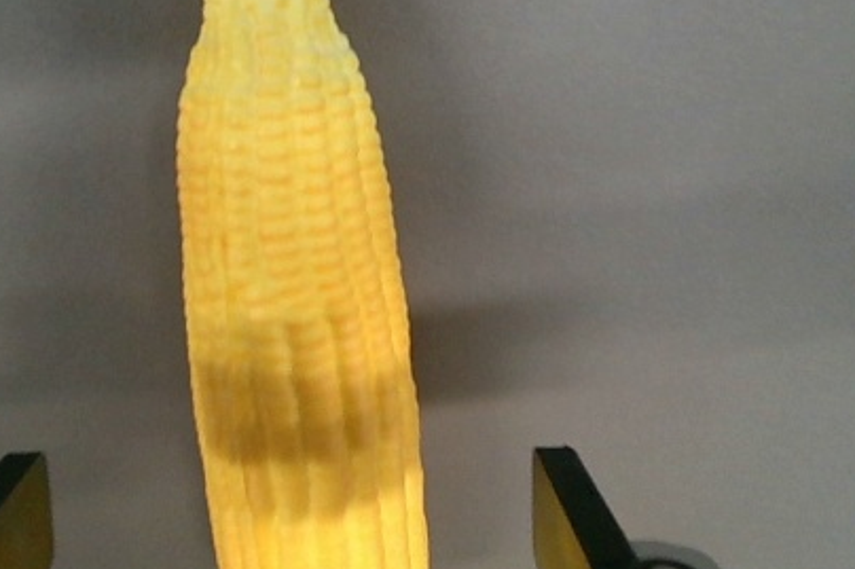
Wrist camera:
<question>Looking at this wrist-camera photo, should the end effector go up or down to be pointed right at the corn?
1. down
2. up</question>
<answer>2. up</answer>
